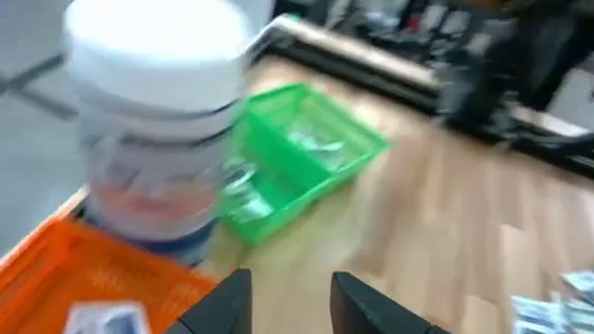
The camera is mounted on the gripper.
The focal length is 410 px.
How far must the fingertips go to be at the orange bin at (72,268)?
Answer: Approximately 28.8 cm.
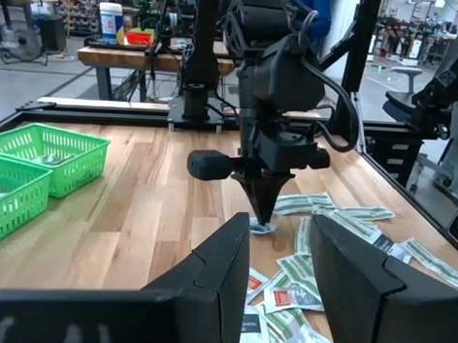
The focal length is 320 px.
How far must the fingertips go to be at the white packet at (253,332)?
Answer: Approximately 21.9 cm.
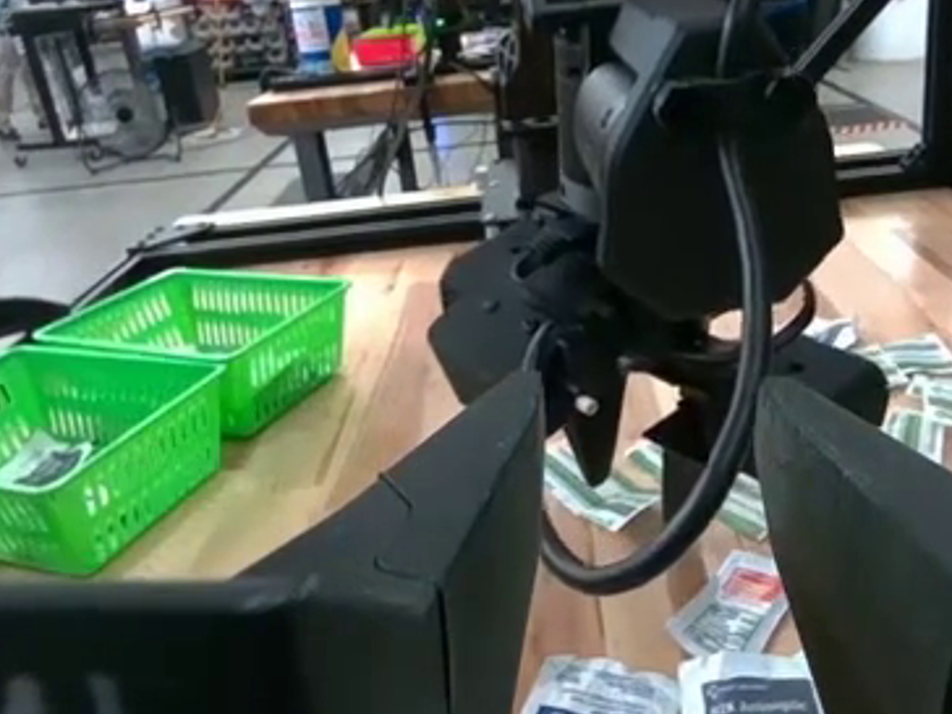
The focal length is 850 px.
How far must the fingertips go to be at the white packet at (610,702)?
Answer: Approximately 22.1 cm.
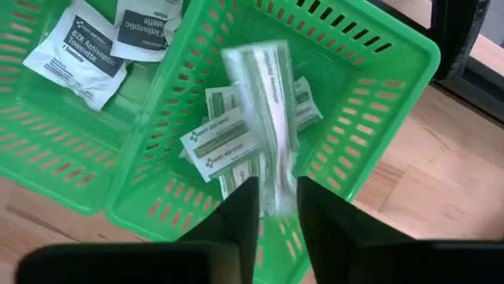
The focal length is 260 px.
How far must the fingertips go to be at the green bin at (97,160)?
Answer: Approximately 12.5 cm.
